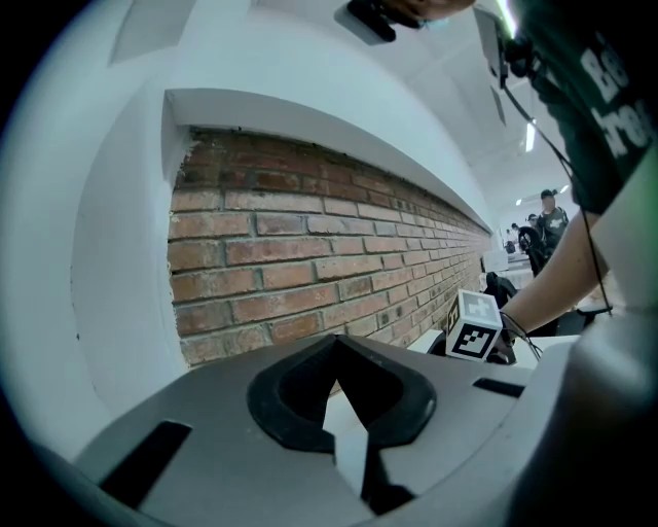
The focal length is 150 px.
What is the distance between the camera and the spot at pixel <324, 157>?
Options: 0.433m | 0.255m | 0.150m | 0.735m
0.433m
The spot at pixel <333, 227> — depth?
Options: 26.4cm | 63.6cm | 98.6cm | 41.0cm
41.0cm
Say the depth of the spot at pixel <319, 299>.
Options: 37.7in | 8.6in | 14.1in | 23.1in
14.1in
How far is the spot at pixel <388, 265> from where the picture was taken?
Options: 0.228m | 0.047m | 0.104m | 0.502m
0.502m
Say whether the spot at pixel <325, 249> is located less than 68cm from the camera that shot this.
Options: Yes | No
Yes
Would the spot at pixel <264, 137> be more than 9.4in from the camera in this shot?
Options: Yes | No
Yes
